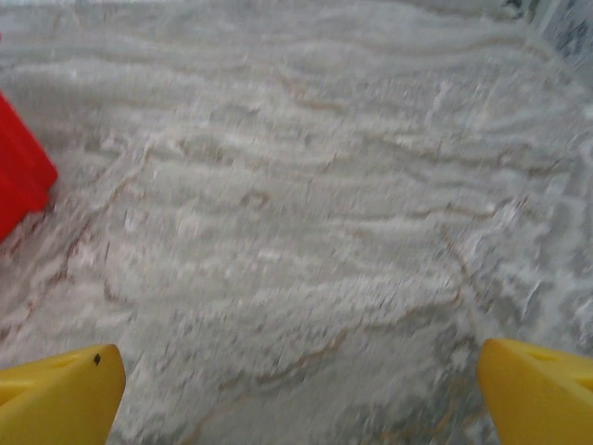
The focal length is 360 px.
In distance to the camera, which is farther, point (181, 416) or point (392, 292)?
point (392, 292)

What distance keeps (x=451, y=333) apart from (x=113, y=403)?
0.409 feet

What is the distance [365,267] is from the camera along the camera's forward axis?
0.168m

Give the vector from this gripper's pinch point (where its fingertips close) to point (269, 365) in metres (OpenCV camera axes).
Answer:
(-0.012, 0.020, 0.048)

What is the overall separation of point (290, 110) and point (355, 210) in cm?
9.3

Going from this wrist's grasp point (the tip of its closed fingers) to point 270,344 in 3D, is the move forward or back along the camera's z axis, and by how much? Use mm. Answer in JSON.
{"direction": "forward", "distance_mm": 53}

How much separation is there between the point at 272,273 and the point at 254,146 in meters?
0.088

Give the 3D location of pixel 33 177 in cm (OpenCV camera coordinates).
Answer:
(-13.7, -2.4, 18.5)

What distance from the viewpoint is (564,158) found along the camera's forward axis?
0.212m

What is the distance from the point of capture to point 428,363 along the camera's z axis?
5.56 inches

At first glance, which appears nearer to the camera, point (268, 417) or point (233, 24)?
point (268, 417)

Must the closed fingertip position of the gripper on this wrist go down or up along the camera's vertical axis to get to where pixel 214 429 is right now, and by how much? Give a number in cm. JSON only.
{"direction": "down", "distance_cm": 3.8}

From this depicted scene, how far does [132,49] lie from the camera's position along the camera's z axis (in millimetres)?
291

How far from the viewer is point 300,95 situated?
0.825ft

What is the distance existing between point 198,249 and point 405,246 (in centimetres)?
10.0

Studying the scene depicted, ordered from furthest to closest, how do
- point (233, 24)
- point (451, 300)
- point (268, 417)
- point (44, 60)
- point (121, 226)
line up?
1. point (233, 24)
2. point (44, 60)
3. point (121, 226)
4. point (451, 300)
5. point (268, 417)

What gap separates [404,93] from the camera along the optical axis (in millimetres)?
253

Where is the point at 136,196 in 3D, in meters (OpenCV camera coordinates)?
(-0.087, -0.015, 0.195)

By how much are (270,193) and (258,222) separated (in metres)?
0.021

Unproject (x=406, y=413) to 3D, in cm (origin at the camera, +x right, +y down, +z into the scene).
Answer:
(3.9, 6.9, 13.0)

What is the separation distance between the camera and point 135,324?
0.496 ft

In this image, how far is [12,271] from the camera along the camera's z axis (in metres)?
0.167

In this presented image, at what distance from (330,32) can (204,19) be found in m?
0.115

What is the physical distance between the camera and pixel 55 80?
264 mm

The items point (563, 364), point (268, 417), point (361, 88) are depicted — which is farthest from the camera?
point (361, 88)

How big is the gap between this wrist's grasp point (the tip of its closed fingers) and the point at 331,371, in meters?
0.053
